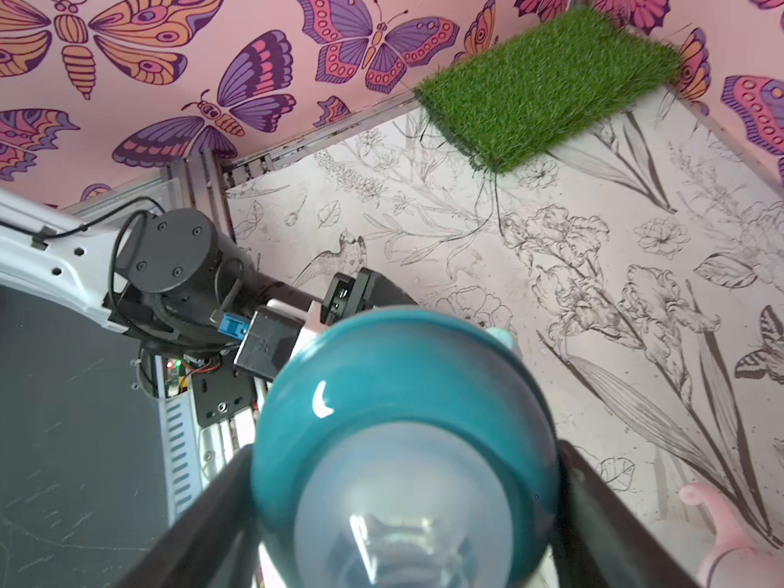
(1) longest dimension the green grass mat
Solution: In real life, the green grass mat is about 34.2 cm long.
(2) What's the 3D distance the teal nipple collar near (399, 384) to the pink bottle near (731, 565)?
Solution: Measured point to point, the teal nipple collar and the pink bottle are 33.3 cm apart.
